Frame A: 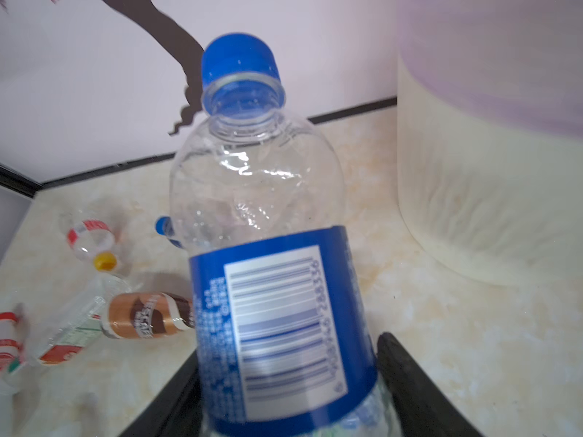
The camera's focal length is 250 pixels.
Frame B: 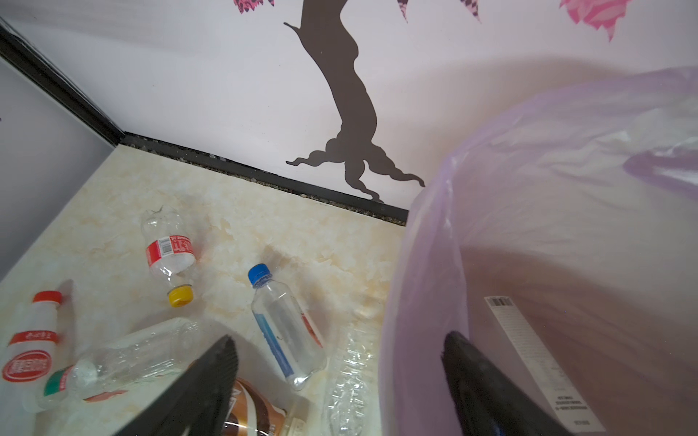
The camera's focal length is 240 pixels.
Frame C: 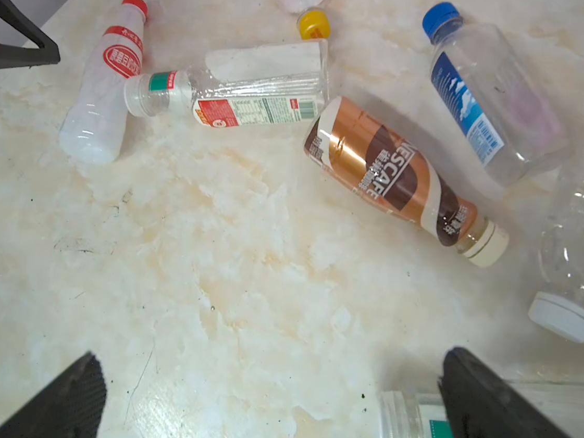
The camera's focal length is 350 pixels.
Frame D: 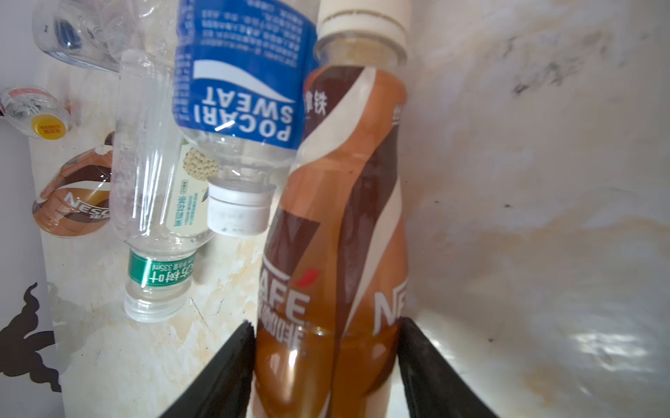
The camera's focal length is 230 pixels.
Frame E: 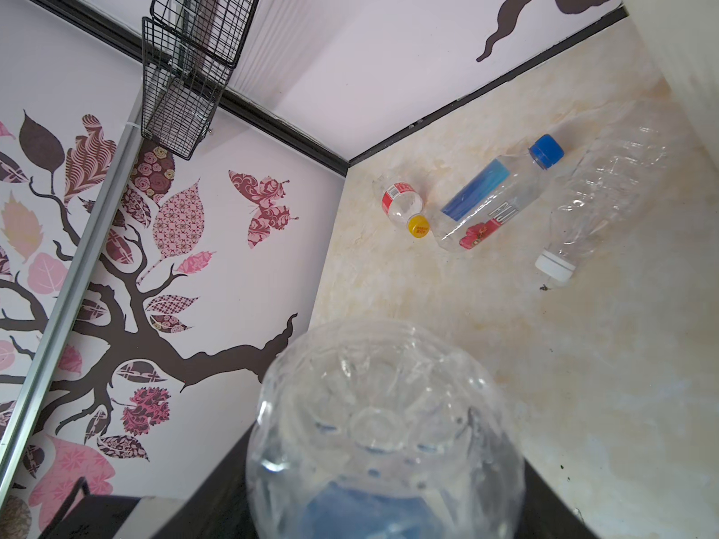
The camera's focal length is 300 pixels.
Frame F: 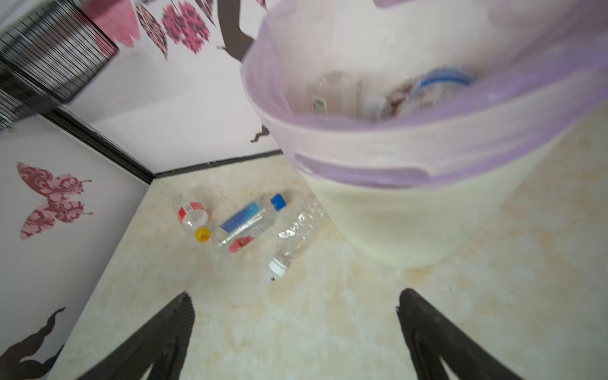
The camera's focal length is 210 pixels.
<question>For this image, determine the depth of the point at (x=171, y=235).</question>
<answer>The range from the camera to the point at (x=171, y=235) is 22.5 inches.</answer>
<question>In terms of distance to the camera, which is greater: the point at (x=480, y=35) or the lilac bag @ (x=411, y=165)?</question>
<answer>Of the pair the point at (x=480, y=35) and the lilac bag @ (x=411, y=165), the one farther out is the point at (x=480, y=35).</answer>
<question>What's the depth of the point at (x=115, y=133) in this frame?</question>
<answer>The distance between the lens and the point at (x=115, y=133) is 25.3 inches.</answer>
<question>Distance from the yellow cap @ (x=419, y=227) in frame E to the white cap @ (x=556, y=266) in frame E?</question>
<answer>Measured point to point, the white cap @ (x=556, y=266) in frame E and the yellow cap @ (x=419, y=227) in frame E are 8.0 inches apart.</answer>
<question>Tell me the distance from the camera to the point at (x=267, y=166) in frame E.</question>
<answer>The distance from the camera to the point at (x=267, y=166) in frame E is 29.8 inches.</answer>
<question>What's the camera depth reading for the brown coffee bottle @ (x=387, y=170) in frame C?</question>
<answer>The estimated depth of the brown coffee bottle @ (x=387, y=170) in frame C from the camera is 10.4 inches.</answer>
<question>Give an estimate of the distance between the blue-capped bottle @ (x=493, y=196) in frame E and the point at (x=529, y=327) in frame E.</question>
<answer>The point at (x=529, y=327) in frame E lies at a distance from the blue-capped bottle @ (x=493, y=196) in frame E of about 5.9 inches.</answer>
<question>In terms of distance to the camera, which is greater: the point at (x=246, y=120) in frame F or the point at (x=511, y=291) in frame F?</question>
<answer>In terms of distance to the camera, between the point at (x=246, y=120) in frame F and the point at (x=511, y=291) in frame F the larger belongs to the point at (x=246, y=120) in frame F.</answer>
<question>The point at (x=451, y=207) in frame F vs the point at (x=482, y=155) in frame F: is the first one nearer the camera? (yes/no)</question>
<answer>No</answer>
